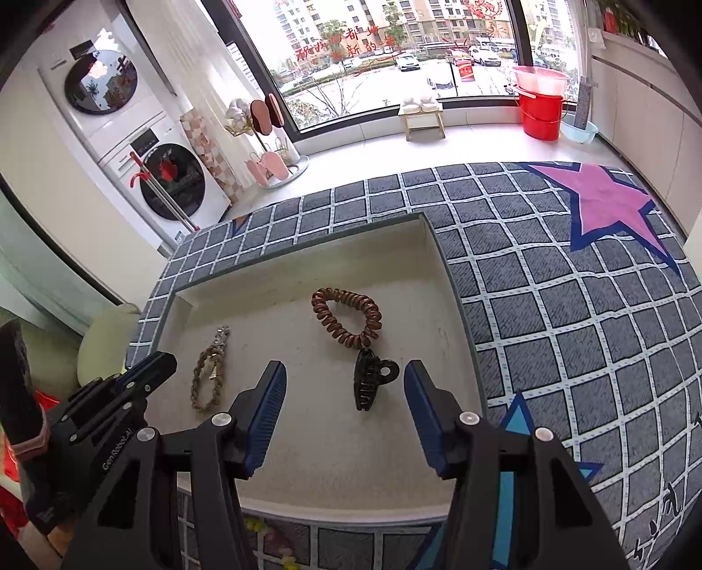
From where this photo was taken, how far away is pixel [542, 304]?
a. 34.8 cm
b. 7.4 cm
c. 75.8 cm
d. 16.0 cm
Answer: d
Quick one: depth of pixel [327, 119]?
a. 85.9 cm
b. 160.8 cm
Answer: b
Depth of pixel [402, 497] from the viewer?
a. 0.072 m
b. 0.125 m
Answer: b
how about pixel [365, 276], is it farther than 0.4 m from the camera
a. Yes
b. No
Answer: b
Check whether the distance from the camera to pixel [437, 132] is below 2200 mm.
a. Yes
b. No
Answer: a
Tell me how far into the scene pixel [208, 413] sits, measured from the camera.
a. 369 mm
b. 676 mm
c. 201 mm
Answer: c
